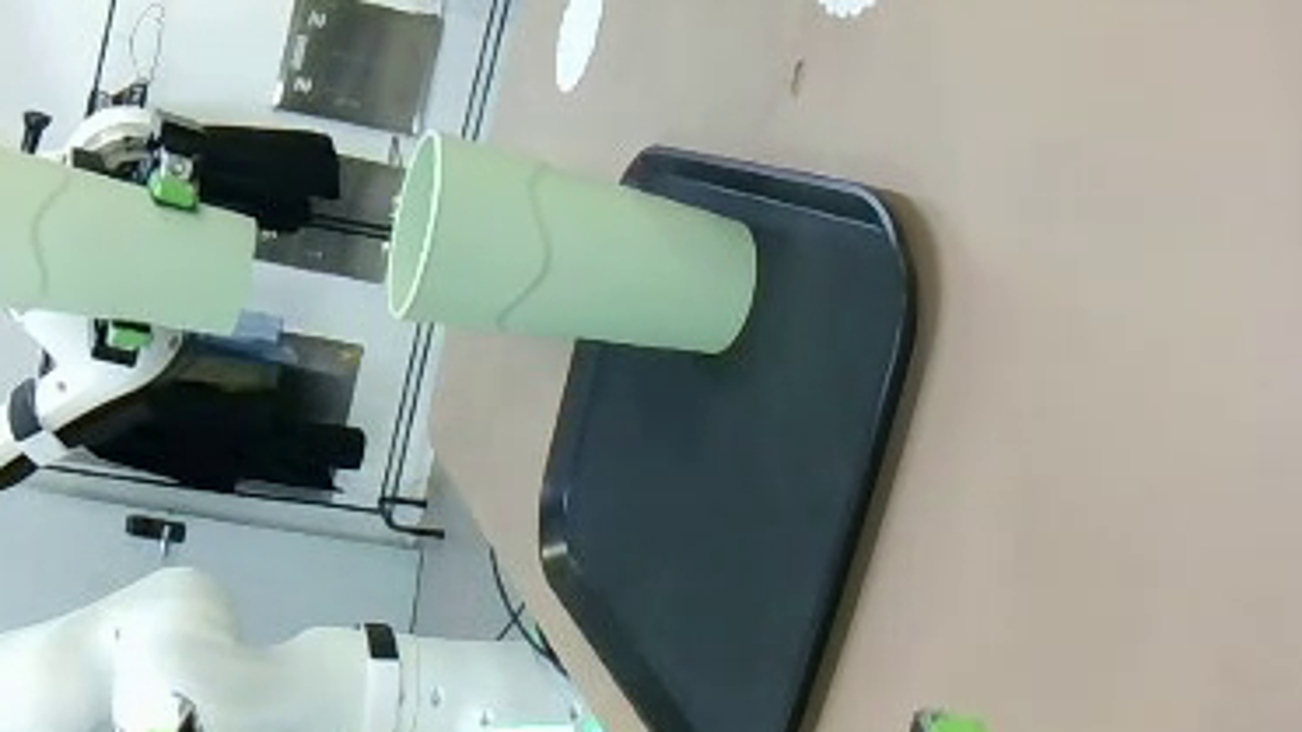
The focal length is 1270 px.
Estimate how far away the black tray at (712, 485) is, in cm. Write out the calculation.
Real span: about 26.6 cm
Edge pixels: (644, 717), (793, 173)
Span in the image = sqrt((793 - 644)^2 + (717 - 173)^2) = 564 px
Depth = focal length * real span / span in the image = 1270 * 26.6 / 564 = 59.9 cm
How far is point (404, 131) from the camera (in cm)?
424.2
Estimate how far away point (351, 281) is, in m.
4.357
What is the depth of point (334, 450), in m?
4.308
